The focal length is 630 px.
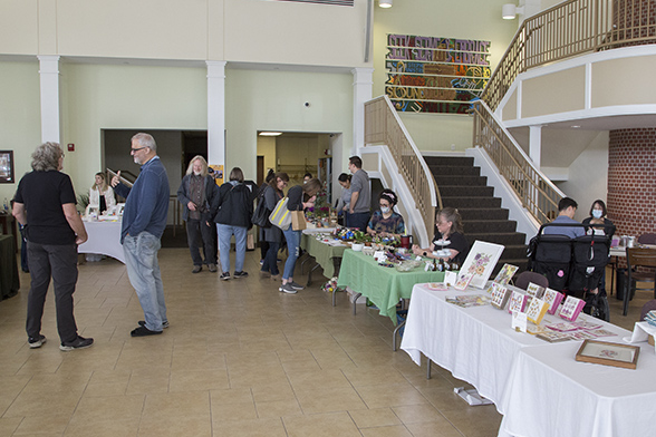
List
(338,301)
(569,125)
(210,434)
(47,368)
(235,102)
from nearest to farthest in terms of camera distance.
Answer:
(210,434) → (47,368) → (338,301) → (569,125) → (235,102)

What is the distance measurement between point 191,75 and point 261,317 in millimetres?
7372

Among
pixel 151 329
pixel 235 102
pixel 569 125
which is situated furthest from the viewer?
pixel 235 102

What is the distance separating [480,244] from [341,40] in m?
8.40

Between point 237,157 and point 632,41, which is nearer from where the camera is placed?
point 632,41

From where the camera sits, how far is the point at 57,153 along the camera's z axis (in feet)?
18.5

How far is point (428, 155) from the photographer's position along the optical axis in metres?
11.5

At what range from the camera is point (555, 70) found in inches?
369

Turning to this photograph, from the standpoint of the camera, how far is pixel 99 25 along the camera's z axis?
11873 mm

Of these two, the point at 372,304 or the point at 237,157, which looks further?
the point at 237,157

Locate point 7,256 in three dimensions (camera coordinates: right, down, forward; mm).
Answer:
(-3967, 482, 8041)

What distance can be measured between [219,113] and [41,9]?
11.6 ft

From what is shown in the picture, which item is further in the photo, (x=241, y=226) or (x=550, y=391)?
(x=241, y=226)

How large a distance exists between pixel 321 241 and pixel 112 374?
3.52 meters

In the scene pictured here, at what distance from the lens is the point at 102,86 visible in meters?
12.7

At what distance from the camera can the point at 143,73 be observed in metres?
12.8

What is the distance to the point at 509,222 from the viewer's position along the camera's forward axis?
9.84 metres

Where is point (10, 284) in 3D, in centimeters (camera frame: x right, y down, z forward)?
(-399, 84, 816)

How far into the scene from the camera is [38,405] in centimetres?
452

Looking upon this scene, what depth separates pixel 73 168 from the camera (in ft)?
41.9

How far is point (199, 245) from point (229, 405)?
6098 mm

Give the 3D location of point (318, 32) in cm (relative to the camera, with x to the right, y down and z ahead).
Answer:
(-18, -365, 1249)

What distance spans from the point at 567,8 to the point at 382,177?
4.16 meters
